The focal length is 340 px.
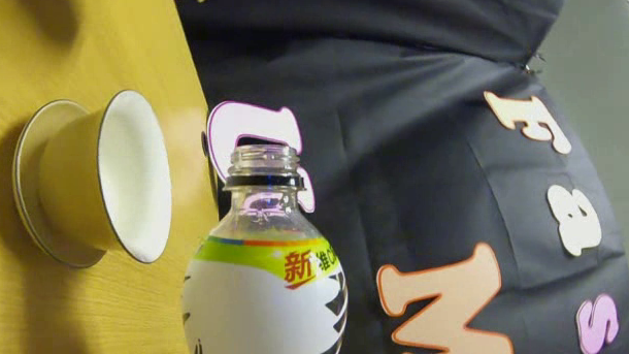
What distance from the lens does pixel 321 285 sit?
0.103 meters

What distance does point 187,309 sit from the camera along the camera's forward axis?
96mm

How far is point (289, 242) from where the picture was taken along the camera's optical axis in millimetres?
102

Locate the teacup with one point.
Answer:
[100,178]

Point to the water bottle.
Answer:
(264, 327)

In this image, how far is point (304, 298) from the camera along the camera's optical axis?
0.098 m

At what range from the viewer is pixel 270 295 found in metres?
0.093

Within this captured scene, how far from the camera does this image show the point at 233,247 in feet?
0.313

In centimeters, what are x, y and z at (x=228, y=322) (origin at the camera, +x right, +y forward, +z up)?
(-2.5, 8.8, -5.0)

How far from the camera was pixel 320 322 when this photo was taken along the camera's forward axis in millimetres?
101

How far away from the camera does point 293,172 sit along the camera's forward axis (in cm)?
11.6

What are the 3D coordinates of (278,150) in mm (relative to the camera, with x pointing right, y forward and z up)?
(-12, 115, 11)
